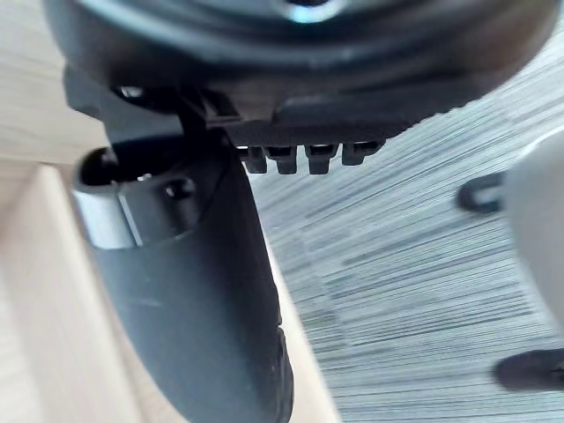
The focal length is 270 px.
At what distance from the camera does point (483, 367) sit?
51.3 centimetres

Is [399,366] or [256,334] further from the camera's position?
[399,366]

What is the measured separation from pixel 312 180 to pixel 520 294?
18.52 inches

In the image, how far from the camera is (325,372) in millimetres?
680

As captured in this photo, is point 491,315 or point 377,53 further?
point 491,315

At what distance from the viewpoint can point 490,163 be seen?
49.2cm

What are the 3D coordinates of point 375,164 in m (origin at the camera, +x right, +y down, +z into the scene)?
(0.196, -0.114, 0.592)

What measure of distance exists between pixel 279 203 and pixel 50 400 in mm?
567

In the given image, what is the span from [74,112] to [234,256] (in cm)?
41.1

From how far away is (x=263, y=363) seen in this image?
0.066 metres

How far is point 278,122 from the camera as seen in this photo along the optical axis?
0.064 metres

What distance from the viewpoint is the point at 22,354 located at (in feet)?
1.314

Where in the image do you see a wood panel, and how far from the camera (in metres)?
(35, 353), 0.396 metres

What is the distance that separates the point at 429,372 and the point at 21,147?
31.61 inches

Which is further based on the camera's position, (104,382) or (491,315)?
(491,315)

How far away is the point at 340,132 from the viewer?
0.247 ft

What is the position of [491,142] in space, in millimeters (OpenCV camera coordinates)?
(376, -135, 490)

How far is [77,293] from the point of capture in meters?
0.362
